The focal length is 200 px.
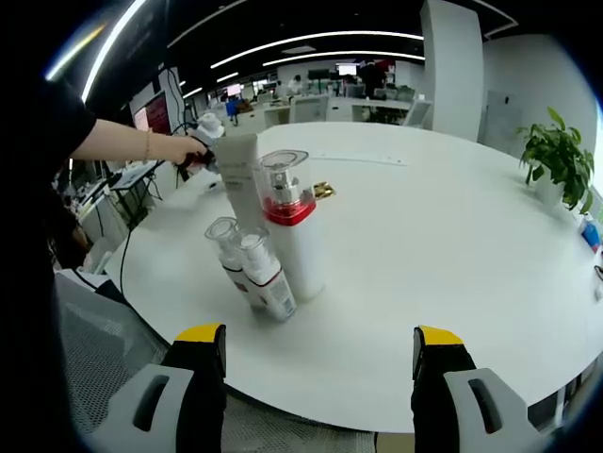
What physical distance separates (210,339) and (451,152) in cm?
87.6

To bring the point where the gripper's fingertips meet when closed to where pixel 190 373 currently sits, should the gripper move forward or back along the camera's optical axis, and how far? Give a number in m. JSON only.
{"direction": "back", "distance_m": 0.073}

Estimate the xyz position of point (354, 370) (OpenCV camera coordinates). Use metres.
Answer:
(0.041, 0.136, 0.165)

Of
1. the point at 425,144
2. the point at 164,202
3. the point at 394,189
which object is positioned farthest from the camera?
the point at 425,144

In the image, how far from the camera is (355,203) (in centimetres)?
37.4

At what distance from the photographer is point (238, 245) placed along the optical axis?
0.144m

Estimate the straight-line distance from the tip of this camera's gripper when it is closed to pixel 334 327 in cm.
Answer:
9.1

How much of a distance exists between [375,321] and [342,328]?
0.039m

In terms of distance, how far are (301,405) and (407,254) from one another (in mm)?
240

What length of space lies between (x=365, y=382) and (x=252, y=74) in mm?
6304

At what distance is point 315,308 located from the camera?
8.88 inches

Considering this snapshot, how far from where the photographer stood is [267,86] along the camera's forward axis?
428.4cm

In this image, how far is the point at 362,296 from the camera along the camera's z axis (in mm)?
229

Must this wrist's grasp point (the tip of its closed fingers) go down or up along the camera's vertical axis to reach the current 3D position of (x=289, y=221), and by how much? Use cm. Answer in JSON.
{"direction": "up", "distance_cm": 6.6}

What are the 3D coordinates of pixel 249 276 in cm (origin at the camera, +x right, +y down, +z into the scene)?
(-5.4, 3.4, 15.9)

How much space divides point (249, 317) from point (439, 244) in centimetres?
29.9

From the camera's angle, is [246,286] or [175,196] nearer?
[246,286]

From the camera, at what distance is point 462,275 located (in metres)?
0.226

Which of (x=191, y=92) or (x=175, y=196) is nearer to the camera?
(x=175, y=196)

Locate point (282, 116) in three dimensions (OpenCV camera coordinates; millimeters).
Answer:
(-449, -1693, 2440)

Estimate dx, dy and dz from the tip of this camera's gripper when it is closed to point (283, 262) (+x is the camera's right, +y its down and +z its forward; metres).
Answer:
(-0.040, -0.030, 0.057)

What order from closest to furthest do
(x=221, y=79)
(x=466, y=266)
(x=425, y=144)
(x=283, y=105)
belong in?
1. (x=466, y=266)
2. (x=425, y=144)
3. (x=283, y=105)
4. (x=221, y=79)

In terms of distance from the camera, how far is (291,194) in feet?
0.482

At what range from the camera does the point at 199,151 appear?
1.220 ft

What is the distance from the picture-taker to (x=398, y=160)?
52.3 cm

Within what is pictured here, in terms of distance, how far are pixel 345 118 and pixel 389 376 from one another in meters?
2.490
